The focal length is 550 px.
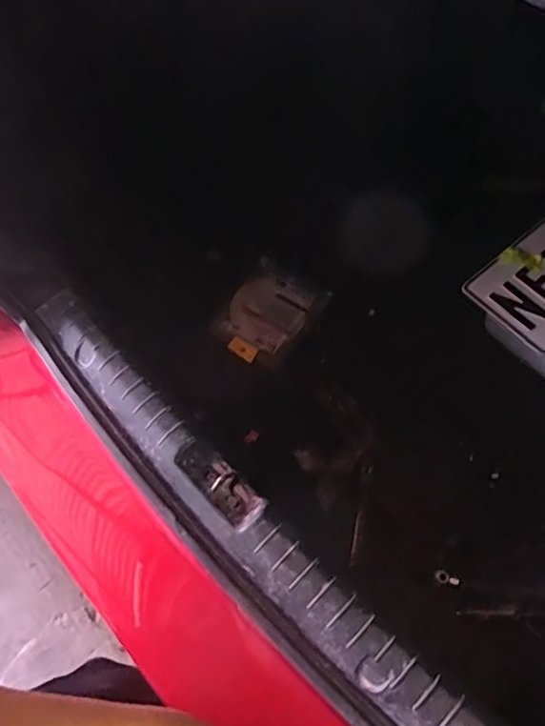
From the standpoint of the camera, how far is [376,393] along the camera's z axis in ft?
2.747

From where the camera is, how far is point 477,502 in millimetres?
730

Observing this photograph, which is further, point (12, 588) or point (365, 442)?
point (12, 588)

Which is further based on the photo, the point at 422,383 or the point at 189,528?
the point at 422,383

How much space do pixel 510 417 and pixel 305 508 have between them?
0.321 m

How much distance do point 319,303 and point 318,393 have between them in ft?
0.488

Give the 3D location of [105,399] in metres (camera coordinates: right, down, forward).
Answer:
(-0.202, 0.044, 0.671)

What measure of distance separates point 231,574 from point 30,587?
3.011ft

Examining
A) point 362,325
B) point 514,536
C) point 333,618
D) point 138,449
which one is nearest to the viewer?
point 333,618

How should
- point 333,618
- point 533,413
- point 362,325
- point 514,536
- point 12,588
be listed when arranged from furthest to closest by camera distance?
point 12,588 → point 362,325 → point 533,413 → point 514,536 → point 333,618

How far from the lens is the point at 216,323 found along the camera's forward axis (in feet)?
2.868

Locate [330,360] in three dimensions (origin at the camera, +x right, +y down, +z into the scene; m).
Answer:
(0.089, -0.004, 0.861)

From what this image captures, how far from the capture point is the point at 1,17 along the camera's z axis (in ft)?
2.084

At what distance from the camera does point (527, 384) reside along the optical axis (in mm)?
811

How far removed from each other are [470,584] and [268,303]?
0.492 m

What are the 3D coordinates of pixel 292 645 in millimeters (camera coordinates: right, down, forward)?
(19, 271, 533)

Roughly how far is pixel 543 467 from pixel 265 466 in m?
0.378

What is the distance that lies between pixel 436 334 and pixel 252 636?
0.576 metres

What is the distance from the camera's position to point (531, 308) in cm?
72.2

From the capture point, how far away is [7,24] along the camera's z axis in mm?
625

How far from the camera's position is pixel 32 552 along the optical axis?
4.246 ft

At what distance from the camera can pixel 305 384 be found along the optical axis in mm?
843

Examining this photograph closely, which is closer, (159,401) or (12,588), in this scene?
(159,401)
